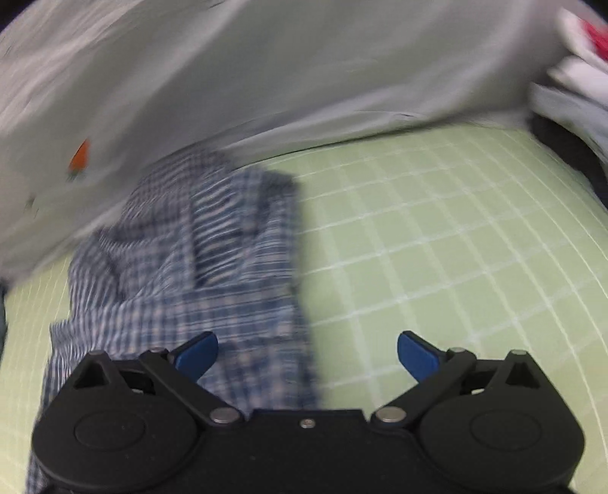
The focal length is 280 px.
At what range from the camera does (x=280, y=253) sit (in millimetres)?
263

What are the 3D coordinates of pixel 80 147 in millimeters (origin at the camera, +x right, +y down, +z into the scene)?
(-302, -151, 261)

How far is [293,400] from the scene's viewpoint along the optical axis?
0.176 m

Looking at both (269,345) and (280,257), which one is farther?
(280,257)

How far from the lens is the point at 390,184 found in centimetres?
32.6

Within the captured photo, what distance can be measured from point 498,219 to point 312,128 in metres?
0.256

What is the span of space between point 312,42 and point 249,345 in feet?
1.032

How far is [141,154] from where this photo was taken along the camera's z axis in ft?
1.016

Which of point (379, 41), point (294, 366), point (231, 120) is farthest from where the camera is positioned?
point (231, 120)

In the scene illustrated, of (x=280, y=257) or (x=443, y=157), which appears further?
(x=443, y=157)

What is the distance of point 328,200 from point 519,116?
1.135ft

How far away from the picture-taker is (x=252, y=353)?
0.198 metres

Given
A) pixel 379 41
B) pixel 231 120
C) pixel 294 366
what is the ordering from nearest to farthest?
pixel 294 366 < pixel 379 41 < pixel 231 120

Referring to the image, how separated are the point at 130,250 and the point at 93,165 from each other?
0.139m

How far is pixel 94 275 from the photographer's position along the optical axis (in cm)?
27.9

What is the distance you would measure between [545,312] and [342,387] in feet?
0.653

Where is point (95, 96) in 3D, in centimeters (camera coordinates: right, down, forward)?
(-25.2, -19.5, 21.9)

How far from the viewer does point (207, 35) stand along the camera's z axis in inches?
8.44

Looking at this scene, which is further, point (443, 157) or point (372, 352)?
point (443, 157)

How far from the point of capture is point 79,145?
0.259 metres

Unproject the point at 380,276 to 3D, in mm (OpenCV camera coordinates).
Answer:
(66, 14, 250)

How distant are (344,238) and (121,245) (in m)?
0.288

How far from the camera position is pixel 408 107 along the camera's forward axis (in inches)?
12.70
